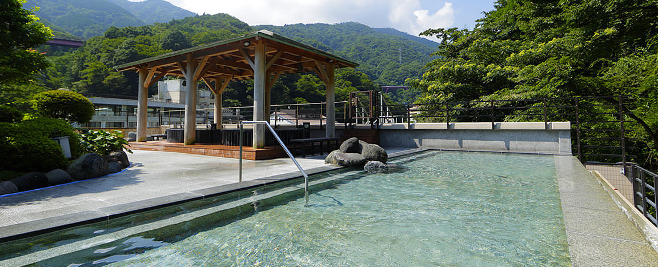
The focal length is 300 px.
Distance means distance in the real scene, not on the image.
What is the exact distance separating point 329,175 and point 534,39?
1590 centimetres

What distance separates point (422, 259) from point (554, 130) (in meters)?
9.66

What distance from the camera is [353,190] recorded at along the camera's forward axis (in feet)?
14.9

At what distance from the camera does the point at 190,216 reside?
323cm

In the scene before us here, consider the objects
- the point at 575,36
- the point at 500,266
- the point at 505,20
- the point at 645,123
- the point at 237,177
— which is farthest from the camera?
the point at 505,20

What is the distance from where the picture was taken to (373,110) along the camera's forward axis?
12421mm

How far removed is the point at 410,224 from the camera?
2.91m

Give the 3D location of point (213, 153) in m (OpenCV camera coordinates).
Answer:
(-3.40, 0.60, 9.15)

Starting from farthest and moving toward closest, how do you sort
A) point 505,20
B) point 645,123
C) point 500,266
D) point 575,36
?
point 505,20 > point 575,36 > point 645,123 > point 500,266

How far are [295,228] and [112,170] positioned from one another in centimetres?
483

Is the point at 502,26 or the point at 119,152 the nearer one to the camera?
the point at 119,152

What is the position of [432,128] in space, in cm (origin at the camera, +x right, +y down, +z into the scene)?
(404, -17, 1143)

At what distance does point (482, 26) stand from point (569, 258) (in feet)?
70.2

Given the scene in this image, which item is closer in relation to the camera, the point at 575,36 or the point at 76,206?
the point at 76,206

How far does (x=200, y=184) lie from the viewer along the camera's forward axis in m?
4.68

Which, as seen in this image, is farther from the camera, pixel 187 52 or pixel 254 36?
pixel 187 52

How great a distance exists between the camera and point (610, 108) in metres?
10.9

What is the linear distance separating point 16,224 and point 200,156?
6.29 metres

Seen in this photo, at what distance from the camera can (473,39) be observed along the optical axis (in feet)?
63.4

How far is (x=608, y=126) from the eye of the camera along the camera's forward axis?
9.87 m

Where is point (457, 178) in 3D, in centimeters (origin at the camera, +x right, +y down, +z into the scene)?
(235, 81, 534)

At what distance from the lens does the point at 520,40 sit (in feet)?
58.8

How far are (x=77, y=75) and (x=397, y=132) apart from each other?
56.4 m
